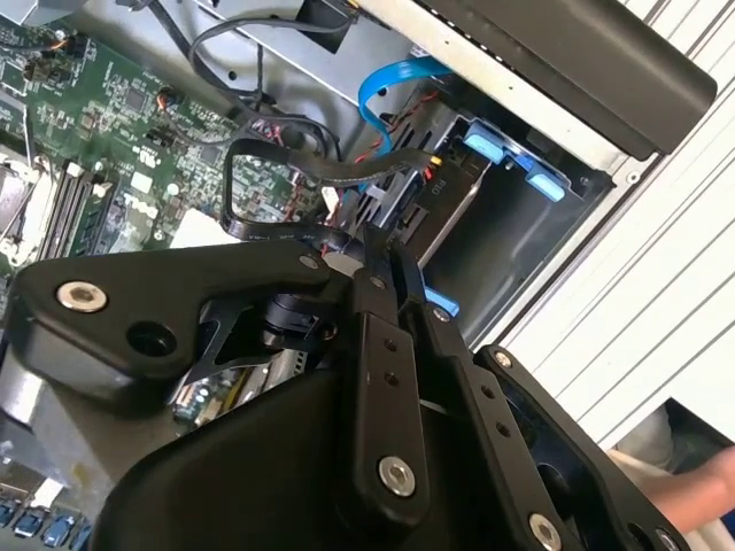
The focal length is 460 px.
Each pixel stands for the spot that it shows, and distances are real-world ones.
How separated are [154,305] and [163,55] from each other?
0.297 m

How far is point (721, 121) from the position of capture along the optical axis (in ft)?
1.047

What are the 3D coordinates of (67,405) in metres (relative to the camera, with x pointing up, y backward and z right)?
(-0.020, -0.067, -0.045)

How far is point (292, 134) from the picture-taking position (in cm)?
32.1

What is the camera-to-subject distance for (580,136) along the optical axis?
0.559 ft

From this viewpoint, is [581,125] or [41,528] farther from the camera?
[41,528]

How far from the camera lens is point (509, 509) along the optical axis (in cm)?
6.9

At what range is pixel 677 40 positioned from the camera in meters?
0.297

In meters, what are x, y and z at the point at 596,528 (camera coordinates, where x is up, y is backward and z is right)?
(-0.047, -0.082, 0.042)

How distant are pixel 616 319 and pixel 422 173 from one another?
29.4cm

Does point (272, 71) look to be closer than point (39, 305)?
No

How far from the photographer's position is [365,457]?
0.068 metres

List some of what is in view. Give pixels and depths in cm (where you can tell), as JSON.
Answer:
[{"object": "blue cable", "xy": [388, 76]}, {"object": "black disk wire", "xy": [270, 227]}, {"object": "connector", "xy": [440, 183], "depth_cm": 19.9}]

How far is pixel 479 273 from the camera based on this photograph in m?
0.255

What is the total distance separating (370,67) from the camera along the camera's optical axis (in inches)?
8.84

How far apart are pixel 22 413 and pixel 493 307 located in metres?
0.194

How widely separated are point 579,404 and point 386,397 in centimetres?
42.7

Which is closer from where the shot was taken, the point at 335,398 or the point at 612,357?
the point at 335,398
